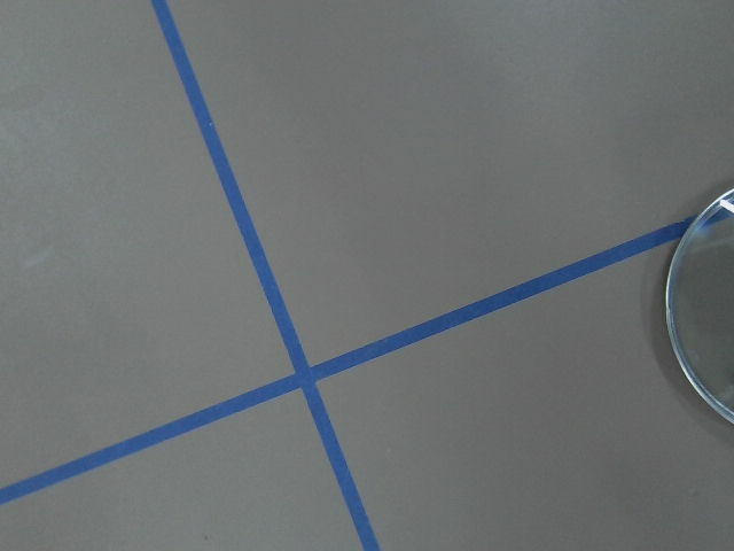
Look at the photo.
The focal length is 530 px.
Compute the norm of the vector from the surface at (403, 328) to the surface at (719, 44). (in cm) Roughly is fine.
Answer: Looks like 29 cm.
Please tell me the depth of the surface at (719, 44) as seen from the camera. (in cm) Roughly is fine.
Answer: Approximately 36 cm.
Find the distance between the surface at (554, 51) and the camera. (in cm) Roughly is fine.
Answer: Around 37 cm.
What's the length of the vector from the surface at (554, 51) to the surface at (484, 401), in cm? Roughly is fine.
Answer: Around 24 cm, point to point.
